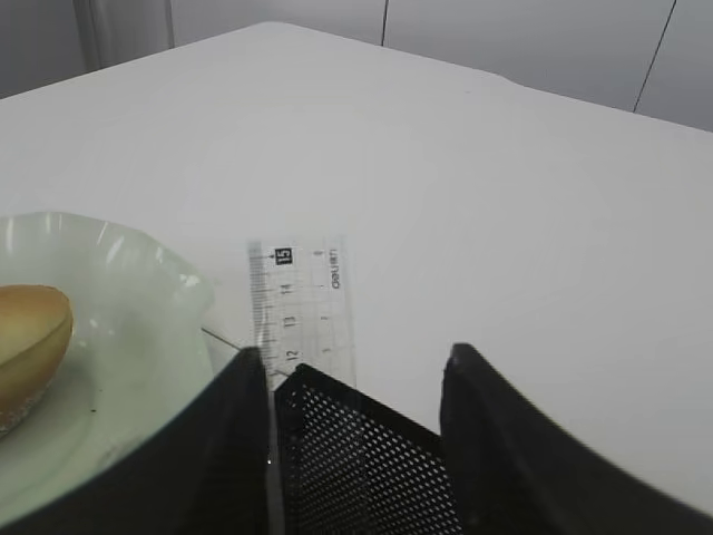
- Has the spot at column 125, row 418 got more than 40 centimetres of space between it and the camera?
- nope
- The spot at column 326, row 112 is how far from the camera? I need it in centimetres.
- Somewhere near 63.5 centimetres.
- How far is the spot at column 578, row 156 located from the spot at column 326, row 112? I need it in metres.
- 0.280 metres
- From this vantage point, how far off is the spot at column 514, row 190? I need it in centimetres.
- Roughly 50.7 centimetres.
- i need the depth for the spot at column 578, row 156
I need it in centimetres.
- About 57.3 centimetres.
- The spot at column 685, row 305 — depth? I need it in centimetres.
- Around 38.3 centimetres.
